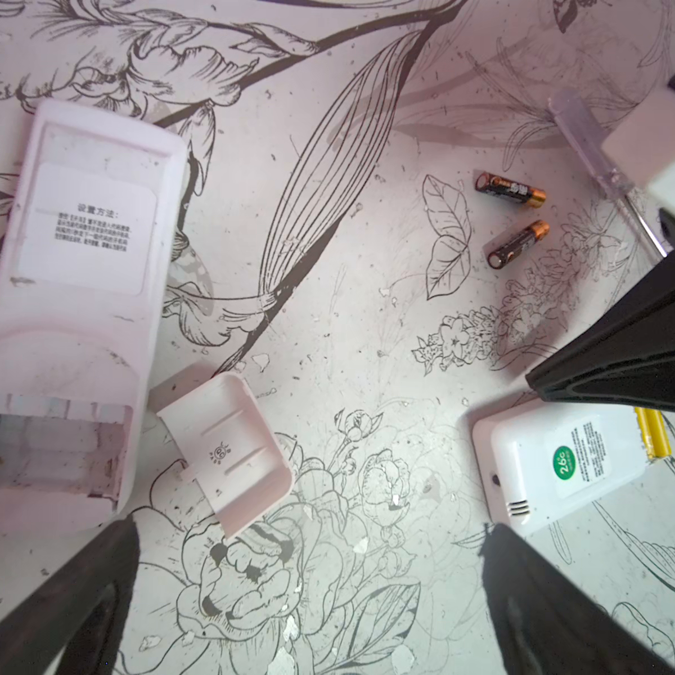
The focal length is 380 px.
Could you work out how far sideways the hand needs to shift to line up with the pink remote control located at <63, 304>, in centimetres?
8.6 cm left, more or less.
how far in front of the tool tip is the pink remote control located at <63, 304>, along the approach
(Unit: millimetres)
65 mm in the pointing direction.
